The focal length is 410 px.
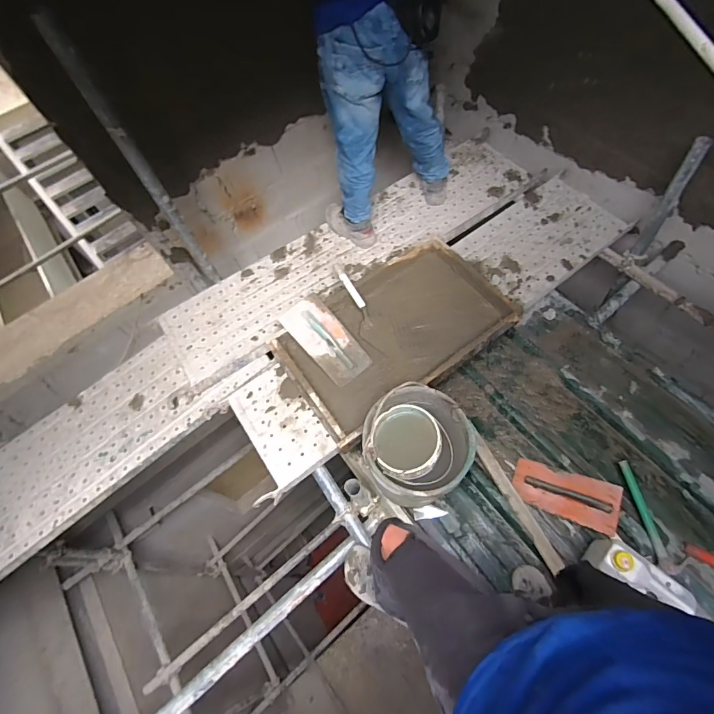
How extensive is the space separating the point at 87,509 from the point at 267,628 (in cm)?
72.1

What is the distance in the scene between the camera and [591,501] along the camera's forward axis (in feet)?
4.181

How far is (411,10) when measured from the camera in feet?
3.467

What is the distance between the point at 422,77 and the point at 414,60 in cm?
8.6

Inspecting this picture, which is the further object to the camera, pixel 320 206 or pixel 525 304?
pixel 320 206

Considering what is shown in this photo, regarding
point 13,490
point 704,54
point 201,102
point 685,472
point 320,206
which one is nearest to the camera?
point 704,54

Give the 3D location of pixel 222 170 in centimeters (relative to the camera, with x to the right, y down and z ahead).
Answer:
(-63.0, -88.6, 195.2)

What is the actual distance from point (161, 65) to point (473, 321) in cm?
153.6

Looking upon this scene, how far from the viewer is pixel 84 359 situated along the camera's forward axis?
2.195 meters

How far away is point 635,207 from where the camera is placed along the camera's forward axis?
1.802 metres

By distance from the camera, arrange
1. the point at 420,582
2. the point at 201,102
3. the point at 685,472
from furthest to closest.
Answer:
1. the point at 201,102
2. the point at 685,472
3. the point at 420,582

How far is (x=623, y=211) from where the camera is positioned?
1.860 m

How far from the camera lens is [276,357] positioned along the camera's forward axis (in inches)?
61.48

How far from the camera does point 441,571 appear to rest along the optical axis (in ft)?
2.276

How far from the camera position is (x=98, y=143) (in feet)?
5.180

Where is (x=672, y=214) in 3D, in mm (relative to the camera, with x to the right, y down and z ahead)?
(1391, -629, 1685)

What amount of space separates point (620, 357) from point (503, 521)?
76.1cm

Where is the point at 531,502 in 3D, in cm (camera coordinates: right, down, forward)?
(58.4, 48.2, 134.6)

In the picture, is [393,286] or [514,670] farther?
[393,286]

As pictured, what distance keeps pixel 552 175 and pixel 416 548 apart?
184.0 cm

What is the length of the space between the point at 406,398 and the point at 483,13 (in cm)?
185.3

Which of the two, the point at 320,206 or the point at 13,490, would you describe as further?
the point at 320,206

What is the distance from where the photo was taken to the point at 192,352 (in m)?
1.597
